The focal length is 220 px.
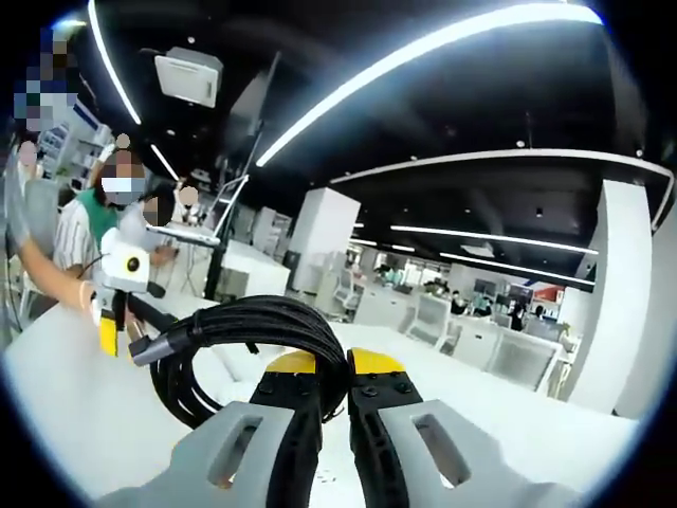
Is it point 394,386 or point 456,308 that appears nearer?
point 394,386

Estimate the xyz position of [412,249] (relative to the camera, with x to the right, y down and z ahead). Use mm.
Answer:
(1766, -98, 5086)

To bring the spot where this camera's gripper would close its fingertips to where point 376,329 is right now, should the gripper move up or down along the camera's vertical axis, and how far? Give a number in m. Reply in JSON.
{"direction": "down", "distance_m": 0.273}

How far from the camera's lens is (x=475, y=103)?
1.488m

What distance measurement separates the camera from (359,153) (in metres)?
3.351

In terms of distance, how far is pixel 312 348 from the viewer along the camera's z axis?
0.290 ft

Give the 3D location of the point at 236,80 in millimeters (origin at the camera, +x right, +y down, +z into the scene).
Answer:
(-1213, -2076, 1889)

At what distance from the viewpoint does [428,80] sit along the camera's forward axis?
151.8 centimetres

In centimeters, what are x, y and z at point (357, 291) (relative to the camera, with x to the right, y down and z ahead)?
(31.0, 60.0, 347.2)

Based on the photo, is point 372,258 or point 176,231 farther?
point 372,258

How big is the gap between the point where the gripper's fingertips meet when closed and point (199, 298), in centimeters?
63.3

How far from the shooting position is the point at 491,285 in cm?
432.9

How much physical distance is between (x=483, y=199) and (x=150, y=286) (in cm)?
397.2

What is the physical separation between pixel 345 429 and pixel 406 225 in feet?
17.014

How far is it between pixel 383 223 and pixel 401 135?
3093 mm

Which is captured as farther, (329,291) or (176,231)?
(329,291)

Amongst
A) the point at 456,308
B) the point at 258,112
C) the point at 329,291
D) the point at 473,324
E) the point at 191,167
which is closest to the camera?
the point at 258,112

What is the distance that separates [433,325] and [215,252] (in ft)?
6.824

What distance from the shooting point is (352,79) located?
1.610 meters

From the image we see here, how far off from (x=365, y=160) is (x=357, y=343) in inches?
132.46

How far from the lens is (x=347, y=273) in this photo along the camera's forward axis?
12.087ft

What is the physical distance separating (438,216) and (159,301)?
478.2cm

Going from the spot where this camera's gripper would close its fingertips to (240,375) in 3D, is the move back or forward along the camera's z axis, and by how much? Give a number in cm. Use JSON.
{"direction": "forward", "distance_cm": 19.0}

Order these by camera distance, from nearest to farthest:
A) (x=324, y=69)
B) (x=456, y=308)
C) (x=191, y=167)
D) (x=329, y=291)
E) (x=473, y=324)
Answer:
(x=324, y=69), (x=473, y=324), (x=456, y=308), (x=329, y=291), (x=191, y=167)

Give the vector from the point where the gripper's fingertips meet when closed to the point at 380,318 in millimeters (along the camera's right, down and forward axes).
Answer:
(535, 766, 2598)

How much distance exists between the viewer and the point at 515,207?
268.3 cm

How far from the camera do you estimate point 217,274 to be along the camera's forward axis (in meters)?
0.860
